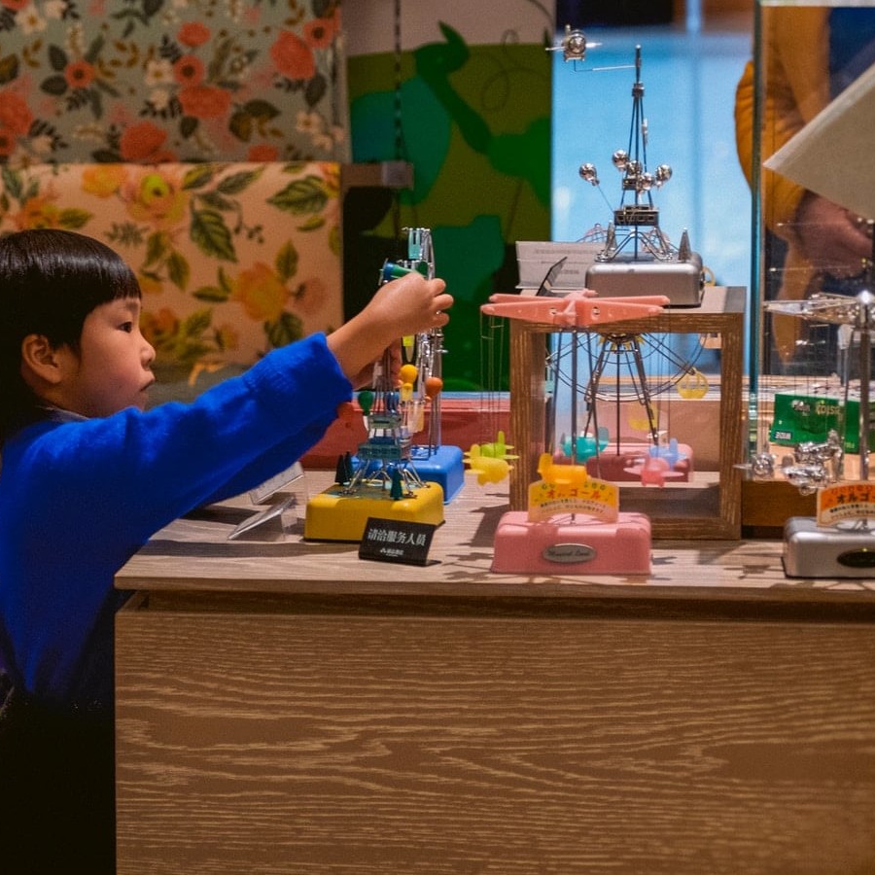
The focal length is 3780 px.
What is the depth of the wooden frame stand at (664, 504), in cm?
286.5
